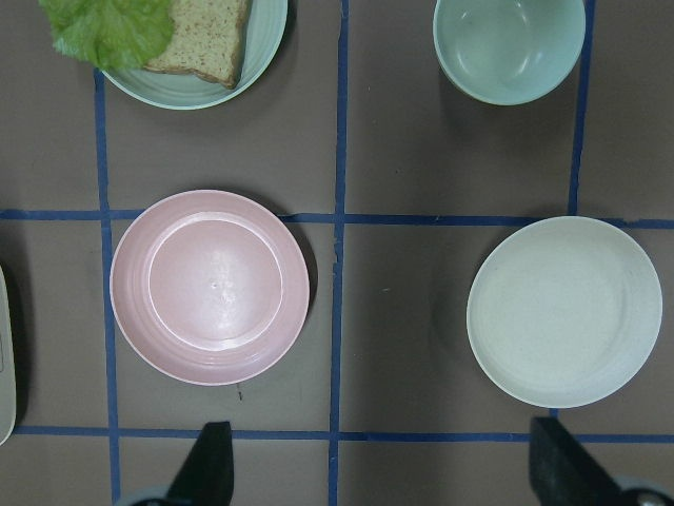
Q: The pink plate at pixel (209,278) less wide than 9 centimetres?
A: no
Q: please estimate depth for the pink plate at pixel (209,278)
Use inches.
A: About 20.2 inches from the camera.
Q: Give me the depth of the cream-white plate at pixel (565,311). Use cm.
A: Its depth is about 51.6 centimetres.
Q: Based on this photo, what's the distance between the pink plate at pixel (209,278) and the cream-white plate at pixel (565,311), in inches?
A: Straight line: 14.8 inches.
